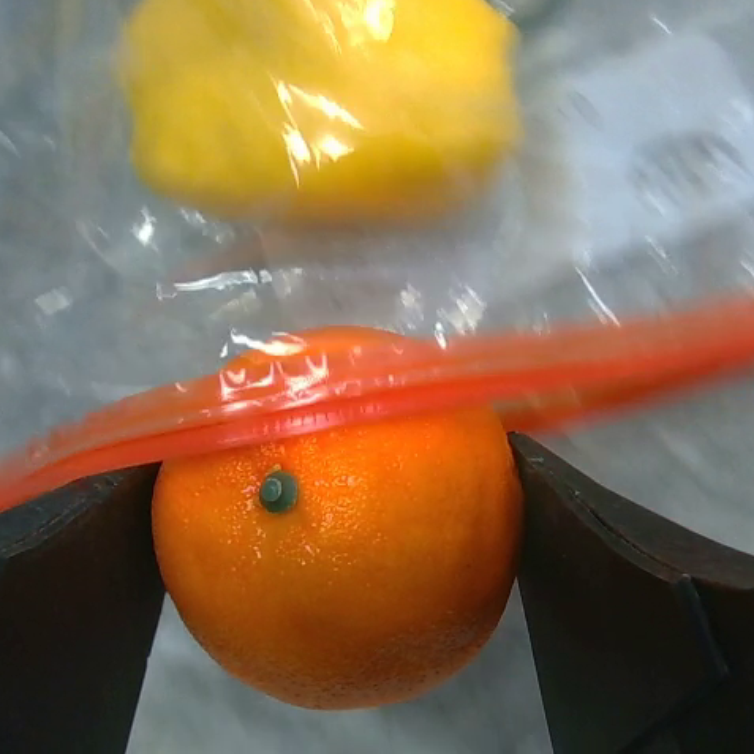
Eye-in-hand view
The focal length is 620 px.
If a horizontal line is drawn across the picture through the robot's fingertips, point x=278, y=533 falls below it.
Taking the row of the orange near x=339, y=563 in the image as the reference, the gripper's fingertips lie above it.
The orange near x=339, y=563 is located 4.9 centimeters from the end effector's fingertips.
